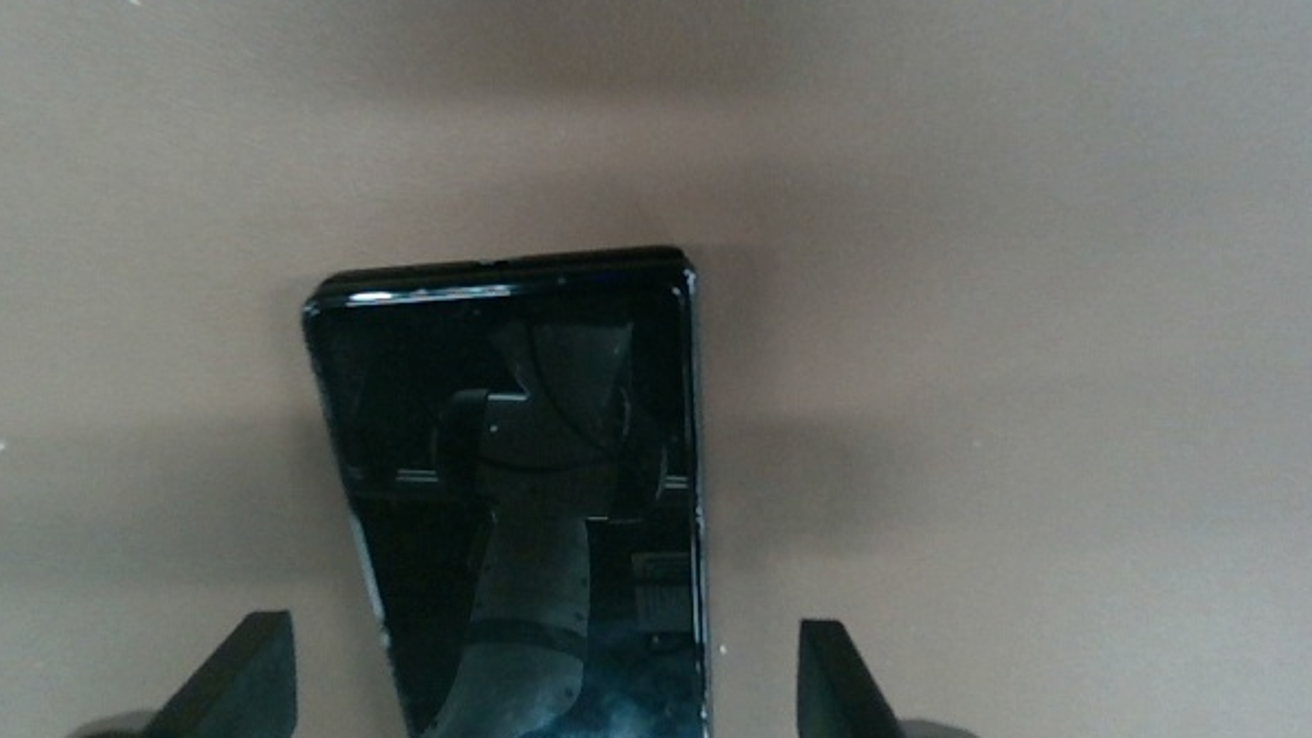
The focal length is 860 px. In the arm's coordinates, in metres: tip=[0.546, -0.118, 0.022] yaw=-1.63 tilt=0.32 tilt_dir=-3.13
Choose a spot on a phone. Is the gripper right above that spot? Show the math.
Phone: pixel (528, 522)
Spot straight below the gripper: (556, 588)
Gap right in the image: about -0.004 m
Gap up in the image: about 0.016 m
Image right, in the arm's axes = (cos(yaw), sin(yaw)) = (cos(-1.63), sin(-1.63)) = (-0.059, -0.998)
Image up, in the arm's axes = (-sin(yaw), cos(yaw)) = (0.998, -0.059)
Move = gap right * image right + gap up * image up = -0.004 * (-0.059, -0.998) + 0.016 * (0.998, -0.059) = (0.016, 0.003) m
New position = tip + move = (0.546, -0.118) + (0.016, 0.003) = (0.562, -0.115) m
Distance to move = sqrt(0.016^2 + 0.003^2) = 0.016 m
Lined up (within 0.02 m)? 0.016 < 0.02, so yes
